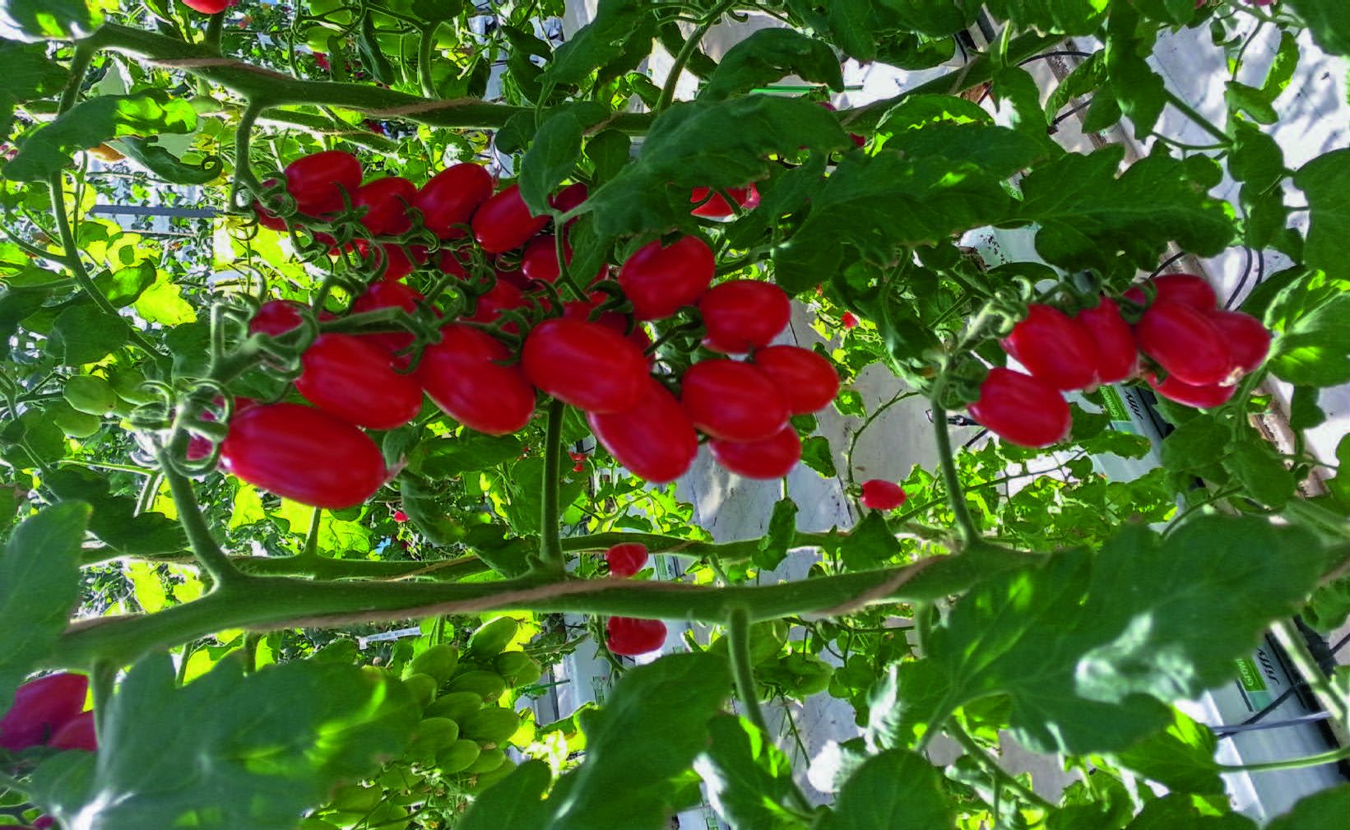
What is the depth value of the cluster of red tomatoes at pixel column 545, row 356?
A. 39.0cm B. 26.1cm
Answer: B
How far is the green leaf at pixel column 1120, row 210 from where the picture was taken?
A. 7.0cm B. 14.3cm C. 29.2cm D. 59.6cm
Answer: C
How far away from the viewer does the elongated plum tomato at pixel column 303, row 455 sit?
A. 12.7cm B. 6.5cm C. 48.0cm D. 24.7cm
Answer: D
Judge whether the spot at pixel column 51, row 145 lies more than 70cm away from the camera.
A. No B. Yes
Answer: A
Which one's nearer, the spot at pixel column 902, row 187 or the spot at pixel column 1067, row 688?
A. the spot at pixel column 902, row 187 B. the spot at pixel column 1067, row 688
Answer: B
distance camera the spot at pixel column 1028, row 600
A. 20.9cm B. 10.1cm C. 43.2cm
Answer: A
What's the 3D distance the green leaf at pixel column 1120, row 210 to the cluster of red tomatoes at pixel column 545, row 356?
A. 29.6cm B. 52.2cm C. 16.8cm D. 9.5cm
Answer: C
